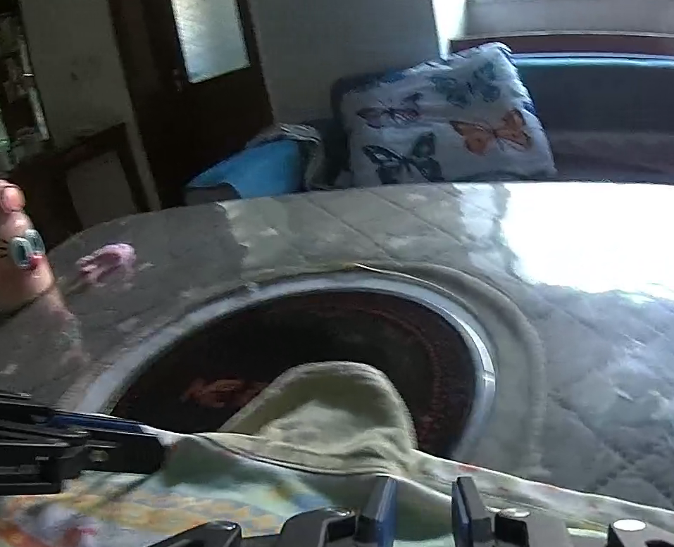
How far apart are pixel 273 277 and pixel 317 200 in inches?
7.37

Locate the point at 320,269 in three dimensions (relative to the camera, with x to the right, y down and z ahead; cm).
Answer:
(-1.4, -0.4, 42.2)

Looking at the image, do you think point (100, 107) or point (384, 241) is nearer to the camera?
point (384, 241)

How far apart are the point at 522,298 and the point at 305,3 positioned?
205.6cm

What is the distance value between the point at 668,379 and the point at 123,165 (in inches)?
118.92

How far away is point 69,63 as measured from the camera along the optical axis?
8.774 ft

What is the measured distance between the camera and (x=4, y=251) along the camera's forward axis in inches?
20.86

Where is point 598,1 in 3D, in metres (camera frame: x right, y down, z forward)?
(1.118, -1.318, 1.966)

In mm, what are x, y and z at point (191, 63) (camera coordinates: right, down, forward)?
(-847, -1200, 2727)

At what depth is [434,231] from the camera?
0.44 meters

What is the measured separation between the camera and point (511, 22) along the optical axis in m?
2.19

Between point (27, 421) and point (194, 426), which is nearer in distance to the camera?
point (27, 421)

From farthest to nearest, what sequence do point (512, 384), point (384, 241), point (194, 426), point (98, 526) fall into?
1. point (384, 241)
2. point (194, 426)
3. point (512, 384)
4. point (98, 526)

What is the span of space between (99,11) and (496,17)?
2083 millimetres

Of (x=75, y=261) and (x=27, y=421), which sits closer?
(x=27, y=421)

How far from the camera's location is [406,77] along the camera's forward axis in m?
1.69

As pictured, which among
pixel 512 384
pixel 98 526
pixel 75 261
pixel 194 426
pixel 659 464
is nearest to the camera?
pixel 659 464

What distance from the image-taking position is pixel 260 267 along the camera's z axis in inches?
18.01

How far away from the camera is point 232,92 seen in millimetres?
2609

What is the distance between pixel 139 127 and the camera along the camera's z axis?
2.68 meters

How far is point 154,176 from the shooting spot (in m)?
2.79

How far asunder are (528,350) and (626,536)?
0.654 ft

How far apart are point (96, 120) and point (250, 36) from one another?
1180 mm
